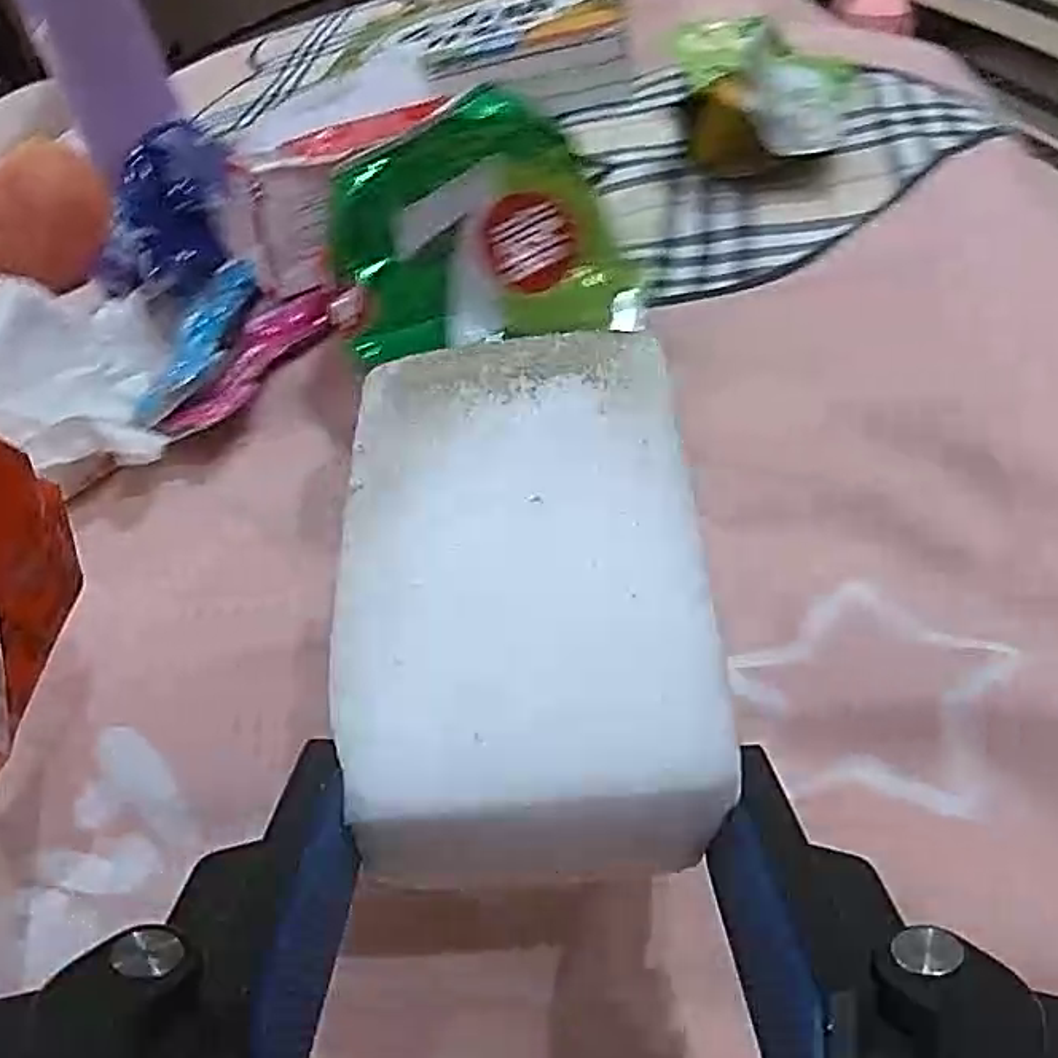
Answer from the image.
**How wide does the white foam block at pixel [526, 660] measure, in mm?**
Roughly 45 mm.

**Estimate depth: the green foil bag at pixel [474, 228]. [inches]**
Maybe 9.2 in.

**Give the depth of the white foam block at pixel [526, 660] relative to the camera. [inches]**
4.3 in from the camera.

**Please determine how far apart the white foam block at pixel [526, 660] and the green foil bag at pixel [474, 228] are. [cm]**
About 15.2 cm, straight-line.

